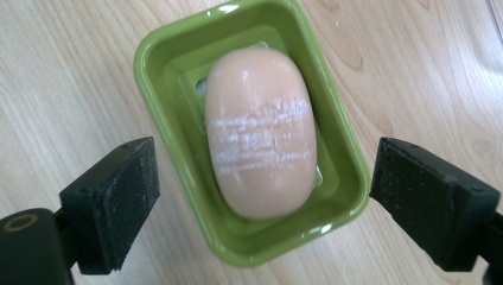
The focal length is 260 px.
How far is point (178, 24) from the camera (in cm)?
12.8
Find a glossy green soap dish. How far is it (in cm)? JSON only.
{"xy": [180, 50], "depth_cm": 14.1}
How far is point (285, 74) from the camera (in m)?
0.131
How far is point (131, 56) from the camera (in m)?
0.158
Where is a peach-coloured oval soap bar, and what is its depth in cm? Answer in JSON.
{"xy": [259, 112], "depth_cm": 12.7}
